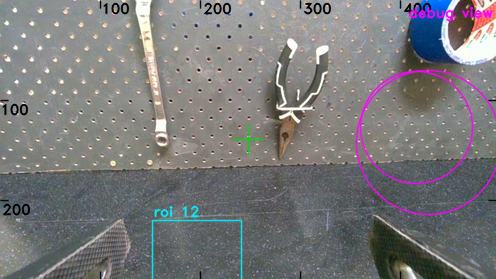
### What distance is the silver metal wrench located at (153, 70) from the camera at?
Roughly 30.3 cm

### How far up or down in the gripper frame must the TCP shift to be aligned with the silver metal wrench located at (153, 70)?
1.5 cm up

